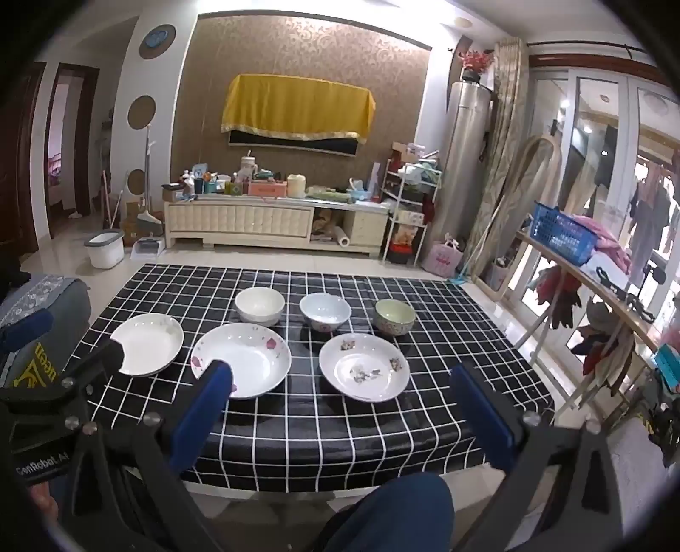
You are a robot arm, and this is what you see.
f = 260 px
| distance from the spot at pixel 443,463 to the spot at pixel 391,120 (m) | 2.28 |
| the spot at pixel 443,463 depth (from camera) (m) | 0.40 |
| farther target (the spot at pixel 454,307, the spot at pixel 391,120) | spot at pixel 391,120 |
| closer to camera (the spot at pixel 506,462 vs the spot at pixel 215,212) | spot at pixel 506,462 |
| depth at the spot at pixel 283,262 (m) | 1.79 |
| the spot at pixel 293,130 camera depth (m) | 1.70 |
